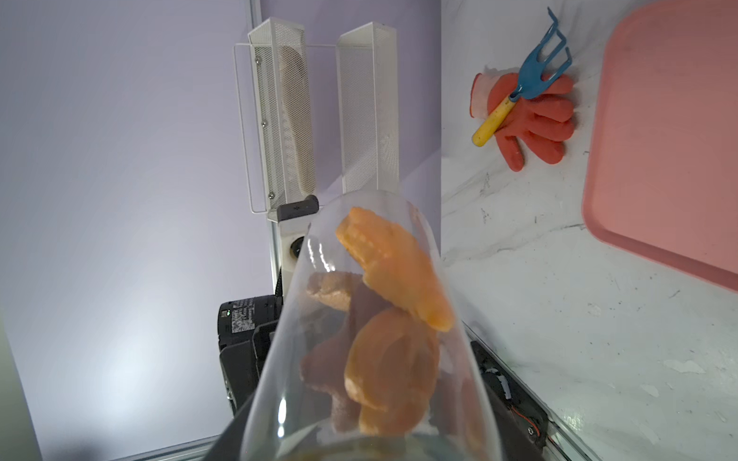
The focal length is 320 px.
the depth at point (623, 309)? 35.9 centimeters
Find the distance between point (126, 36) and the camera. 57.0 centimeters
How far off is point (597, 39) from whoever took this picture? 34.7 centimeters
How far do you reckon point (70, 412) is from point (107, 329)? 20.1 centimeters
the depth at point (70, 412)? 71.1 centimeters
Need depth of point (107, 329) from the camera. 68.8 centimeters
